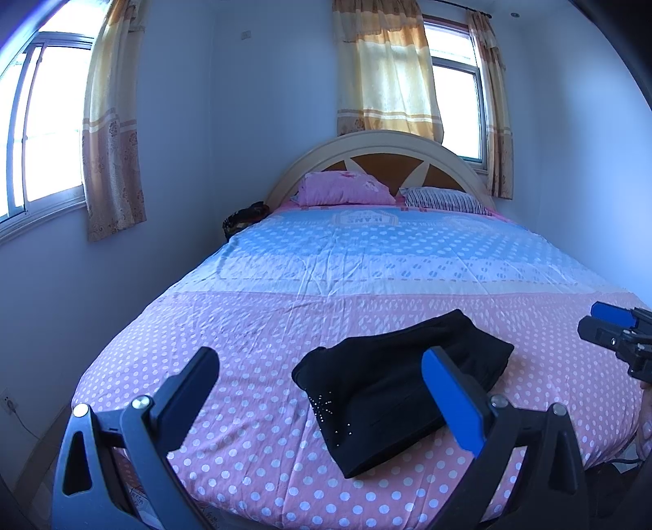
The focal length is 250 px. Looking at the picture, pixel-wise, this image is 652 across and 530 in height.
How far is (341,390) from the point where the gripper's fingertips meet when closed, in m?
0.15

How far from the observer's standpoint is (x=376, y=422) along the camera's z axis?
214mm

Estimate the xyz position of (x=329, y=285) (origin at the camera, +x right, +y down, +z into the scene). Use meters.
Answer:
(0.024, 0.017, 0.559)

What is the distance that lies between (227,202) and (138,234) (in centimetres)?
100.3

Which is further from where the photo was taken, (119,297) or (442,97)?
(442,97)

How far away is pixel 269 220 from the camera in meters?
1.26

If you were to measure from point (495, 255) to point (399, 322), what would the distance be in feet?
1.86

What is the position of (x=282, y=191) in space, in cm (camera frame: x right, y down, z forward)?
(-28.2, -69.2, 188.6)

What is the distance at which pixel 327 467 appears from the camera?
0.661ft

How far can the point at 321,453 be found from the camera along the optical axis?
8.54 inches

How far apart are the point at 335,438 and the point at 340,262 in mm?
510

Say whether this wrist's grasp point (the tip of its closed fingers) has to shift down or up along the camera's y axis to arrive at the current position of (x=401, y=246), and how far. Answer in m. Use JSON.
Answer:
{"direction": "up", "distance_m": 0.140}

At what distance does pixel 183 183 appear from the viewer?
58.95 inches

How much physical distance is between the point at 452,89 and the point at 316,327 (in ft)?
7.46

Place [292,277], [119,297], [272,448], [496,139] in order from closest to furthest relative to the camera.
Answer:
[272,448]
[292,277]
[119,297]
[496,139]

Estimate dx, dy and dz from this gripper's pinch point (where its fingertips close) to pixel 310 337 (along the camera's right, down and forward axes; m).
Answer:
(-0.013, 0.061, 0.270)

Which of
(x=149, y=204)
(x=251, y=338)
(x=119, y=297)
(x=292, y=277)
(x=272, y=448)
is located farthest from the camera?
(x=149, y=204)

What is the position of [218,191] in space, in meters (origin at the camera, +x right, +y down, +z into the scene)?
(-0.872, -0.762, 1.979)

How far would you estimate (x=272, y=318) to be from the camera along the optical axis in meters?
0.45

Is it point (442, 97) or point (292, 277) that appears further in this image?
point (442, 97)

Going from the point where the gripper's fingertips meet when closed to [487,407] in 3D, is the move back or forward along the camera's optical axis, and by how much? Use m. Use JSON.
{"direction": "back", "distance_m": 0.071}

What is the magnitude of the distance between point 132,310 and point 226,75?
199.3 cm

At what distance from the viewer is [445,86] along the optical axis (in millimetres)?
1431

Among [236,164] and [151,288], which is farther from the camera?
[236,164]

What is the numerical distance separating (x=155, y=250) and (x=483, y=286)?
62.92 inches

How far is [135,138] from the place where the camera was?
932mm

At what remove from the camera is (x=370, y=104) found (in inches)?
60.66
